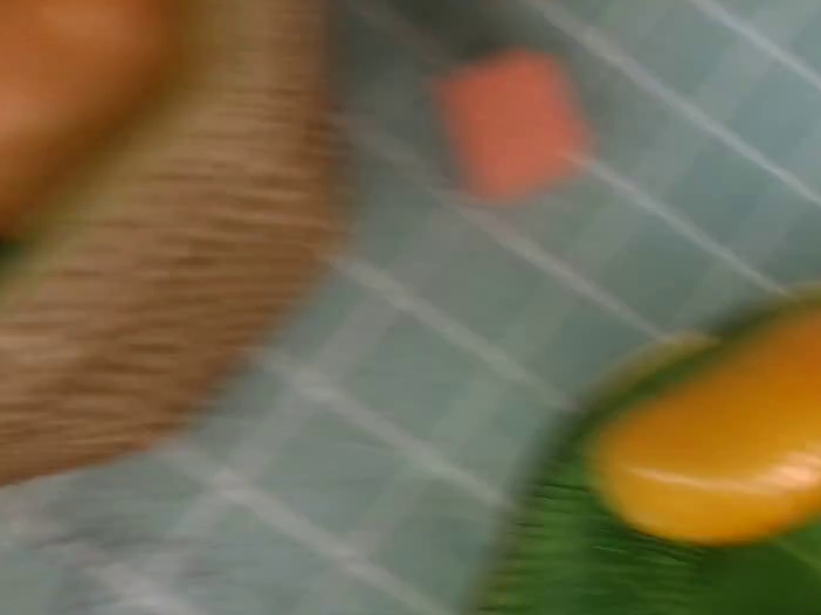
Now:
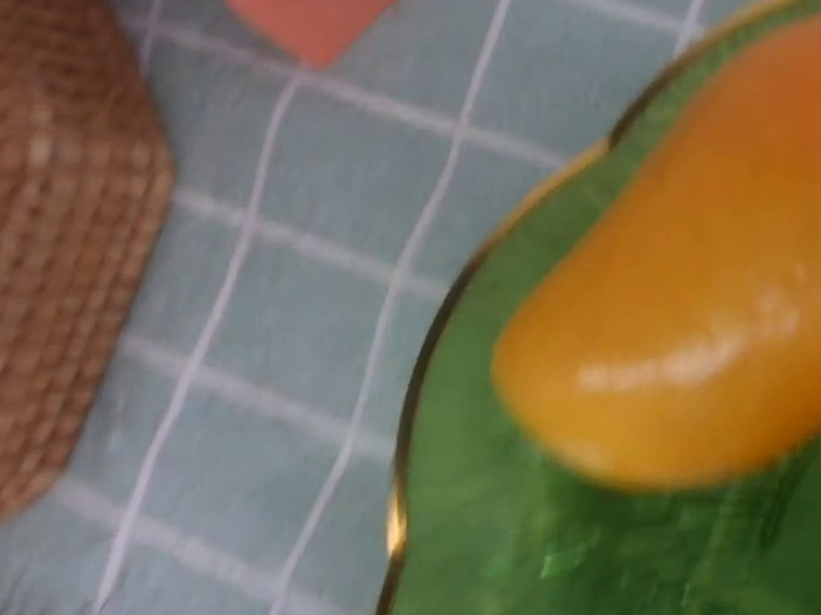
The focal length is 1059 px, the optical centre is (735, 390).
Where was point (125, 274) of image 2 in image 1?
[275, 301]
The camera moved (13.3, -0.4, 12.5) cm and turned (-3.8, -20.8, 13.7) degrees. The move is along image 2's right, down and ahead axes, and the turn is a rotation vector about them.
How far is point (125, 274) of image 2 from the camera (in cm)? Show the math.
Same point in image 1: (275, 301)
Lens distortion: small
Without the rotation = (275, 301) rotated by (3.8, 20.8, -13.7) degrees = (666, 299)
Parallax in x = 666 - 125 = 541 px
Pixels from centre = 666 - 735 = -69 px
Depth = (focal length * move right - pixels from centre * move ahead) / parallax = (1059 * 13.3 - (-69) * 12.5) / 541 = (14084.7 - (-862.5)) / 541 = 14947.2 / 541 = 27.6 cm
